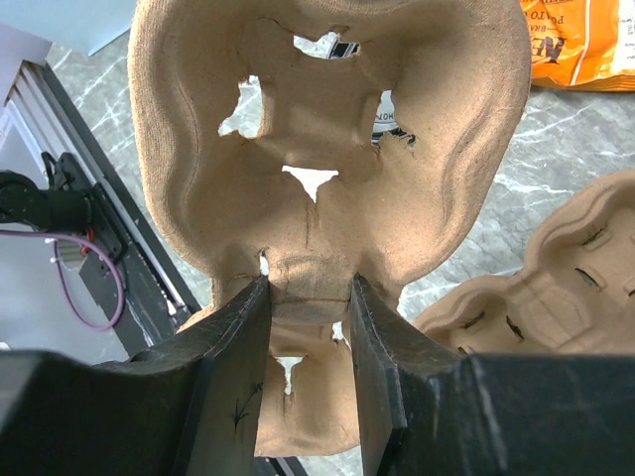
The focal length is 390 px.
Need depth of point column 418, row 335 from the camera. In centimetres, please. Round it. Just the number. 9
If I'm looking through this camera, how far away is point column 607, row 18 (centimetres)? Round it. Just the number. 26
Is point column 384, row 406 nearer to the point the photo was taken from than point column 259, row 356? Yes
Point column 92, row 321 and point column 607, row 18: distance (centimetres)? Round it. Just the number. 70
